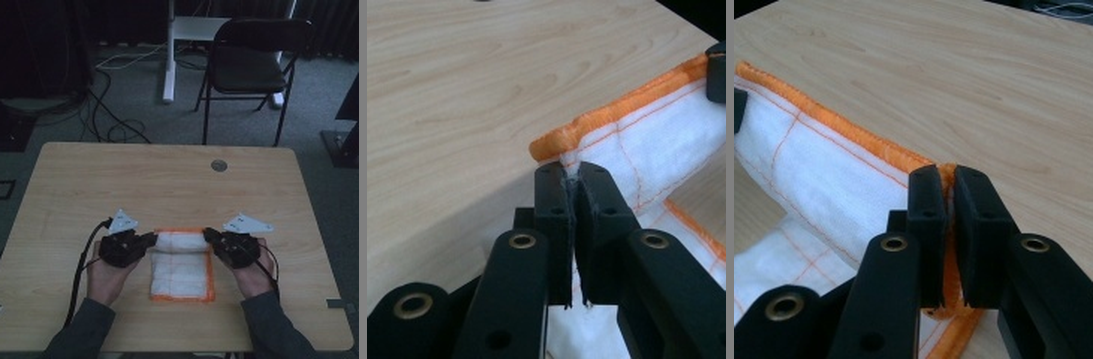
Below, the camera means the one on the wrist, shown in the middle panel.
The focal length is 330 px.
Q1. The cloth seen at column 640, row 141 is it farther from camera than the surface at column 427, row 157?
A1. No.

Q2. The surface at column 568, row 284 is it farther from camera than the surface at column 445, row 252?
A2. No.

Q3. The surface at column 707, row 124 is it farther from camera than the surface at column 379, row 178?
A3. No.

